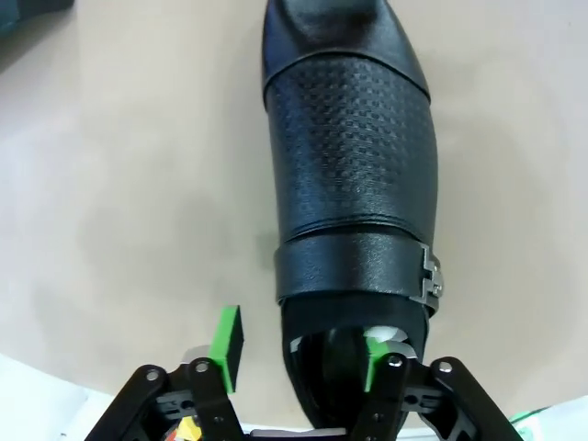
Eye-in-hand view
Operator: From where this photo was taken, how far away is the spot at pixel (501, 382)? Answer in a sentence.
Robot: The distance between the lens and the spot at pixel (501, 382) is 23.0 centimetres.
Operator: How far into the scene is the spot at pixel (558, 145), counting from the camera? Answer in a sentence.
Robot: The camera sees the spot at pixel (558, 145) at a depth of 16.1 centimetres.
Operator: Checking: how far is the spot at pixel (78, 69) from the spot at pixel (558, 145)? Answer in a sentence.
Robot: The segment joining the spot at pixel (78, 69) and the spot at pixel (558, 145) has a length of 34.6 centimetres.
